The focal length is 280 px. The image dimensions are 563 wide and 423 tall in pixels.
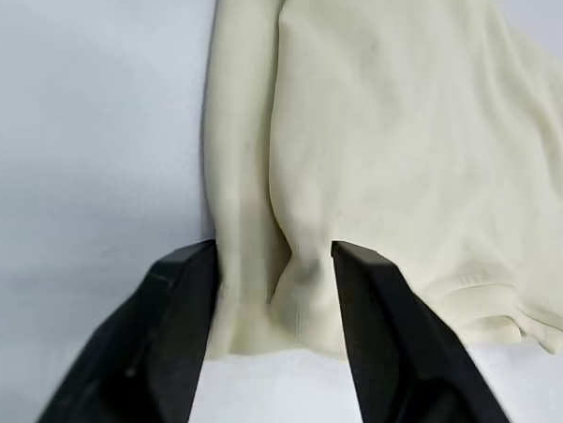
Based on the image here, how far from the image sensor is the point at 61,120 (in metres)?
0.078

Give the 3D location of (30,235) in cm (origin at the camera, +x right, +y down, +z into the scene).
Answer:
(-6.7, 0.6, 7.4)

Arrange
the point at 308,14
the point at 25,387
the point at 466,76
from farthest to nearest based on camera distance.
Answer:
the point at 466,76 → the point at 308,14 → the point at 25,387

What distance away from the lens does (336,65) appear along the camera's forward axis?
0.111 m

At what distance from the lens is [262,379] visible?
10.5 cm

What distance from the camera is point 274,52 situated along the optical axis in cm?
10.3

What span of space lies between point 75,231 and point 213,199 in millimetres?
39

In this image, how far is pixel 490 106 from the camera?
180 mm

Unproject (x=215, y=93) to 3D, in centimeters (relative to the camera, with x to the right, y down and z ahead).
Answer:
(-2.1, -3.8, 9.4)

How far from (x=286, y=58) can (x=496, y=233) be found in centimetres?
16.1

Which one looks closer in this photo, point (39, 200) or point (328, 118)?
point (39, 200)

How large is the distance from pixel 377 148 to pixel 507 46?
141 mm

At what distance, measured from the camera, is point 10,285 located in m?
0.072

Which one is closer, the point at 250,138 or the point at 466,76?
the point at 250,138

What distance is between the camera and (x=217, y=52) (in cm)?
9.5

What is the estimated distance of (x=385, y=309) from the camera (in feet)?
0.198

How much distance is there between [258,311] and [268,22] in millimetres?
100

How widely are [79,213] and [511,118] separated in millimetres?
240

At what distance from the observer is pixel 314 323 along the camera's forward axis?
0.319ft

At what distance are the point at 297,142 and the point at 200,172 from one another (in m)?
0.034

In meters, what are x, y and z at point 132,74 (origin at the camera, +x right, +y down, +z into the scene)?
(-0.044, -0.040, 0.087)

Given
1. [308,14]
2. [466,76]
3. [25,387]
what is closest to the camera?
[25,387]
